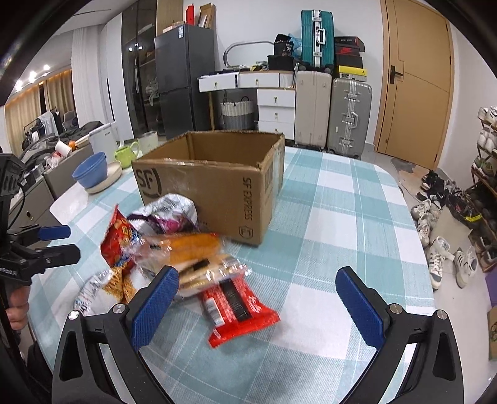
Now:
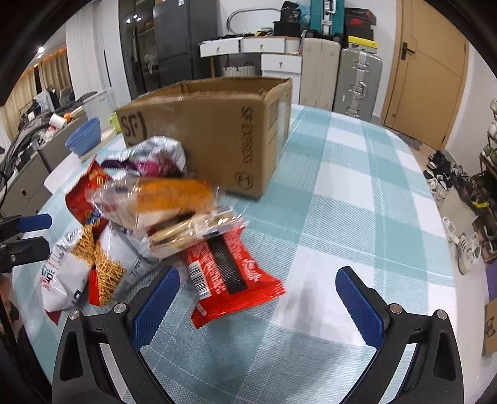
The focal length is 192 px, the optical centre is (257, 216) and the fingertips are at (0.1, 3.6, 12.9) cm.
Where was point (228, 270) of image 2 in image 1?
[236, 304]
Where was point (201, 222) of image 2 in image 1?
[216, 272]
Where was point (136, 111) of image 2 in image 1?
[151, 167]
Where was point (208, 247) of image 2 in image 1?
[220, 287]
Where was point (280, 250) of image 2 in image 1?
[276, 288]
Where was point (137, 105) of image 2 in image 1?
[152, 162]
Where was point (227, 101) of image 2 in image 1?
[231, 171]
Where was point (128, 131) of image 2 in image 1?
[143, 182]
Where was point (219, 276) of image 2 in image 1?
[230, 309]
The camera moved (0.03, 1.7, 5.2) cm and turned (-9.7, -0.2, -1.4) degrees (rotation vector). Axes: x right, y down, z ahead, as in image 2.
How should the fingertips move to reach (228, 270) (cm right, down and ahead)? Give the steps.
Match in image 1: (236, 304)
Lens distortion: small
Corrected for the turn = (236, 304) rotated by (9.7, 0.2, 1.4) degrees = (236, 267)
Parallax in x = 236 - 228 = 8 px, too small to triangulate
Depth by eye ~ 14.4 cm
Right of the camera ~ -2.3 cm
Down from the camera ~ 4.2 cm
From the fingertips = (right, down, depth) - fingertips = (-2.3, 4.2, 14.4) - (0.1, 3.6, 12.9) = (-2.4, 0.6, 1.5) cm
Between the fingers? maybe
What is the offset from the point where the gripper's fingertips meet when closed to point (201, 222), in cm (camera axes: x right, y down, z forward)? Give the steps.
Match in image 1: (216, 272)
Lens distortion: small
Corrected for the turn = (216, 272) rotated by (9.7, 0.2, 1.4) degrees = (217, 237)
Parallax in x = 217 - 201 = 16 px
Pixels from centre = 217 - 257 = -40 px
Depth = (focal length * move right - pixels from centre * move ahead) / parallax = (192 * 0.03 - (-40) * 5.2) / 16 = (5.76 - (-208)) / 16 = 213.76 / 16 = 13.4 cm
Right of the camera = (x - centre x) * depth / focal length = (201 - 257) * 13.4 / 192 = -3.9 cm
Down from the camera = (y - centre y) * depth / focal length = (222 - 216) * 13.4 / 192 = 0.4 cm
From the fingertips = (right, down, depth) - fingertips = (-3.9, 0.4, 13.4) - (0.1, 3.6, 12.9) = (-4.0, -3.2, 0.5) cm
Between the fingers? no
